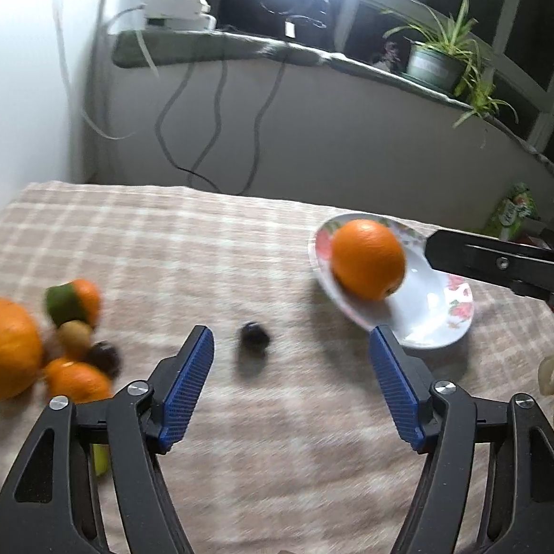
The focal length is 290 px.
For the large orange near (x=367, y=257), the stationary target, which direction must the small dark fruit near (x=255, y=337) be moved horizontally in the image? Right.
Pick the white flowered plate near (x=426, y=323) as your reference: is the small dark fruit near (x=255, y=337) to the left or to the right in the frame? Left.
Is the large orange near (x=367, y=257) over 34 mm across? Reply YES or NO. YES.
